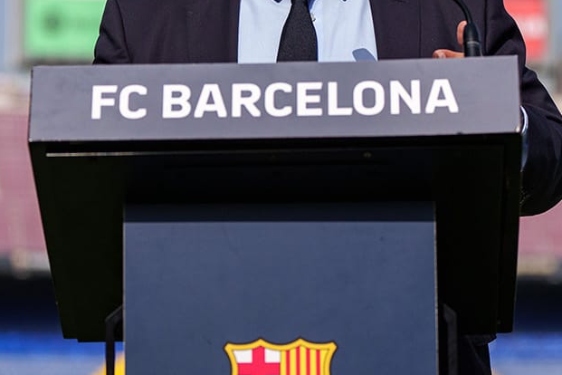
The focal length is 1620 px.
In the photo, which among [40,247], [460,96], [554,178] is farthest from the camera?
[40,247]

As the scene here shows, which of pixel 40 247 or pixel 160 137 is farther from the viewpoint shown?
pixel 40 247

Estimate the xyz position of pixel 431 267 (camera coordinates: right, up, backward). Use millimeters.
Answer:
(171, -91, -1846)

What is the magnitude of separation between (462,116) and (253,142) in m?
0.23

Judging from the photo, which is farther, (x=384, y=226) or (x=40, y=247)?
(x=40, y=247)

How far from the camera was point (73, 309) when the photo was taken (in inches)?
83.9

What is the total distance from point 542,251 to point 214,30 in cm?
1795

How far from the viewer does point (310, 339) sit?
1.85 metres

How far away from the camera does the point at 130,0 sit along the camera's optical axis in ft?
8.10

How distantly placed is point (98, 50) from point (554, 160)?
30.3 inches

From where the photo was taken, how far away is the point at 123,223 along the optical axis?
193cm

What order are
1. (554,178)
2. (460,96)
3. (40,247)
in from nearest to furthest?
(460,96)
(554,178)
(40,247)

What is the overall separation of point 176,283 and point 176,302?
0.02 metres

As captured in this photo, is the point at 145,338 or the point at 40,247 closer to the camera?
the point at 145,338

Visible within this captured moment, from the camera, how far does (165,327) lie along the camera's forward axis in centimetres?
186

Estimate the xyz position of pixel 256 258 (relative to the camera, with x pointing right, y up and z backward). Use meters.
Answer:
(-0.03, -0.08, -1.86)

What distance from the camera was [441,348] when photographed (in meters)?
2.00

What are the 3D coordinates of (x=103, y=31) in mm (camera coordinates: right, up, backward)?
(-271, 239, -2471)

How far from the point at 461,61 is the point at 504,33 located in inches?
27.0

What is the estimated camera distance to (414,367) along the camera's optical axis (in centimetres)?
183

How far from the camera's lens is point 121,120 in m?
1.80

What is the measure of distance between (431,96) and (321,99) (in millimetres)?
120

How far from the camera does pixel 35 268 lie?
19271 millimetres
